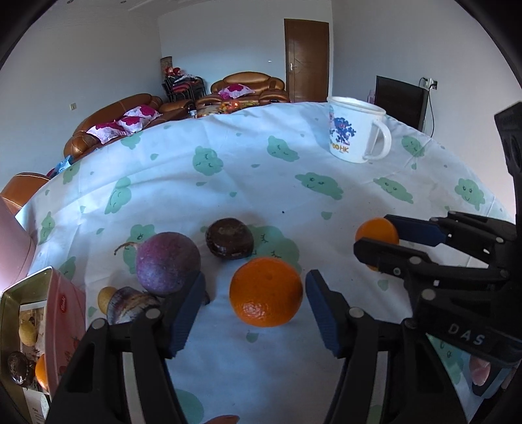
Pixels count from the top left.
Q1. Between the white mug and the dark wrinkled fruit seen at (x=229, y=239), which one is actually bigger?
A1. the white mug

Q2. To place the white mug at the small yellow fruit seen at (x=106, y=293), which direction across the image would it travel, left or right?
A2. left

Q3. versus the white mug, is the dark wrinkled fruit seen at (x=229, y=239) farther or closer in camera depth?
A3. closer

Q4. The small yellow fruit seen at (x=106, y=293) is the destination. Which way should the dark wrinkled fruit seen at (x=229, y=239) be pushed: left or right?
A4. left

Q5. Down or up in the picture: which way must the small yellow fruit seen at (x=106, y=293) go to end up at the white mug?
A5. up

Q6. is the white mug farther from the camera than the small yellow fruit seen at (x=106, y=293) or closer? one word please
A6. farther

